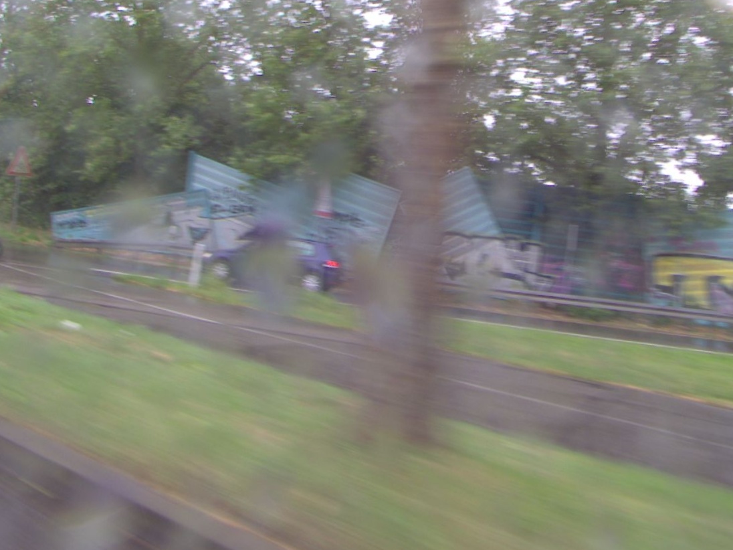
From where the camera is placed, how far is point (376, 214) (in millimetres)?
23097

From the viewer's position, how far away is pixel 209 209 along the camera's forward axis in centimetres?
2419

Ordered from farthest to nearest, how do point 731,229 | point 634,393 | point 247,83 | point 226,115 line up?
point 226,115 → point 247,83 → point 731,229 → point 634,393

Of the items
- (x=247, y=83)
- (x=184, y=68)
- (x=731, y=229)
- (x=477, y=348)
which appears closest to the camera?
(x=477, y=348)

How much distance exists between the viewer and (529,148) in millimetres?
21954

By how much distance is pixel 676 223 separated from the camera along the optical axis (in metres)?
19.4

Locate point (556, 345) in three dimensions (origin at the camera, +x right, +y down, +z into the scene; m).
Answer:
(3.63, 1.29, 12.32)

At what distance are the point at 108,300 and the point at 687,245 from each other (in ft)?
58.8

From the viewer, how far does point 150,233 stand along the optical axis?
963 inches

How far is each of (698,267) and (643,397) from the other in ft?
50.7

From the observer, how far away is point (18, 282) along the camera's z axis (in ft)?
42.5

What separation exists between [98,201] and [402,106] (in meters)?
26.4

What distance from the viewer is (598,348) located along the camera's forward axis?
41.6 feet

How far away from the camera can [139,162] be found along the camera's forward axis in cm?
2882

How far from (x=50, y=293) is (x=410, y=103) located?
1012cm

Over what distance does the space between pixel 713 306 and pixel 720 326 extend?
669 millimetres

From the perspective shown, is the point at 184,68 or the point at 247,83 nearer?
the point at 247,83

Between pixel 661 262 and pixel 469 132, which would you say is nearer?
pixel 661 262

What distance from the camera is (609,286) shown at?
2196cm

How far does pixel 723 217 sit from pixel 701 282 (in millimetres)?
2203

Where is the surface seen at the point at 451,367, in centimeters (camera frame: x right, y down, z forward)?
(115, 119, 882)

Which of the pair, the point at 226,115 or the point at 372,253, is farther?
the point at 226,115

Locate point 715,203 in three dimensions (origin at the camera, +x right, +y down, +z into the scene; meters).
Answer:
(12.23, -2.39, 21.91)
